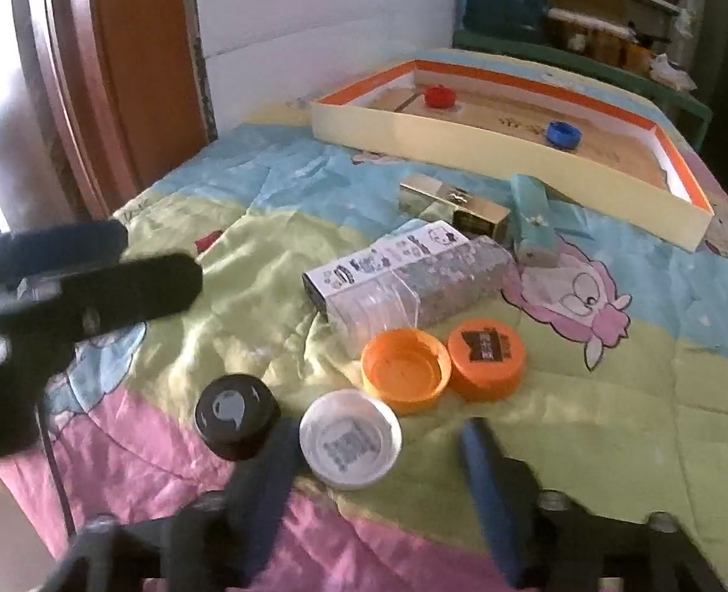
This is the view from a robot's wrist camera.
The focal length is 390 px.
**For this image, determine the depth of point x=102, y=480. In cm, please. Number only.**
10.7

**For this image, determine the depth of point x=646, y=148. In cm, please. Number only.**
31.5

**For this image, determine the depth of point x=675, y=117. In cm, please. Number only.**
117.1

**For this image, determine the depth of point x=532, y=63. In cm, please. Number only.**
63.9

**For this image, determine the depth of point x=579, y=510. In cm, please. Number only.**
6.6

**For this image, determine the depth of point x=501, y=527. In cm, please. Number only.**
7.1

